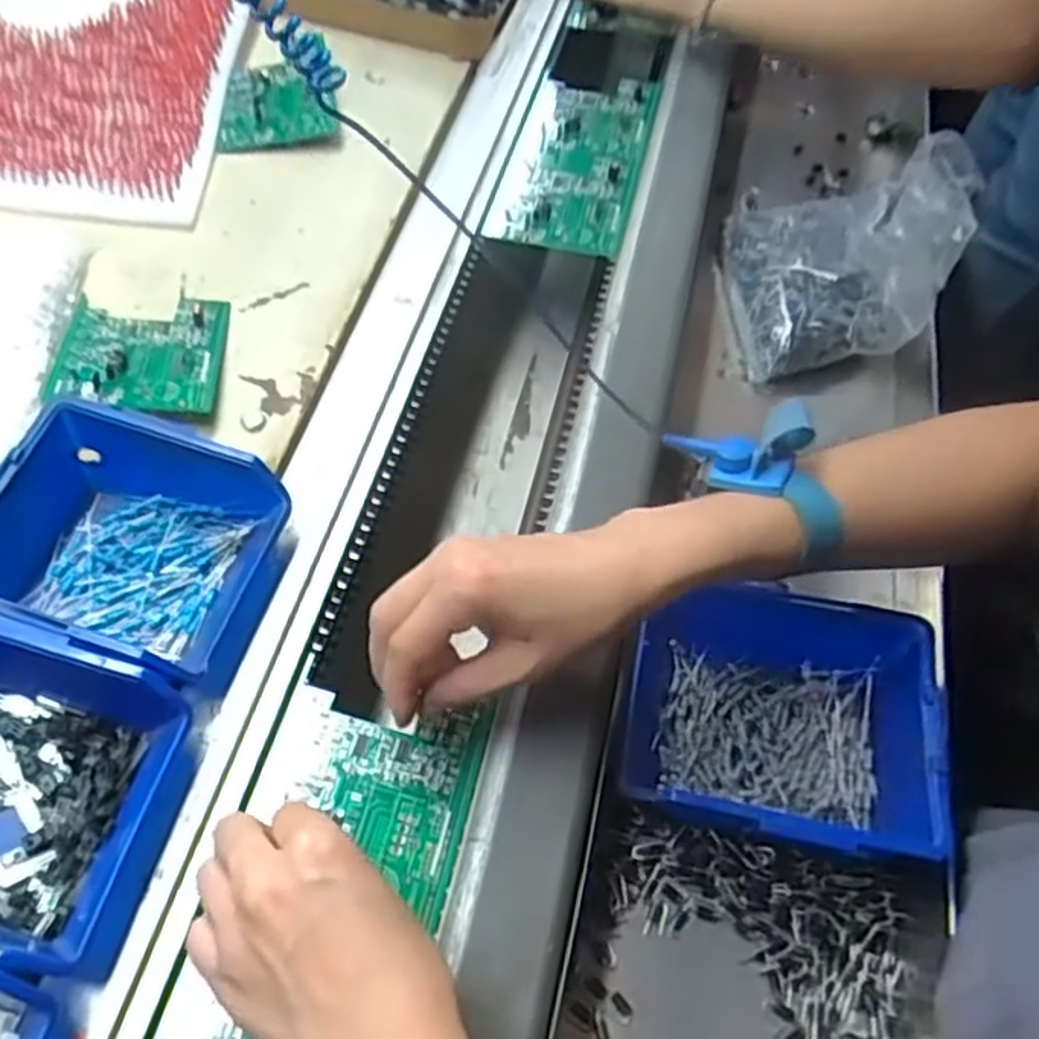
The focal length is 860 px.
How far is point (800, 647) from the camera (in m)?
0.388
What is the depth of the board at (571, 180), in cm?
65.8
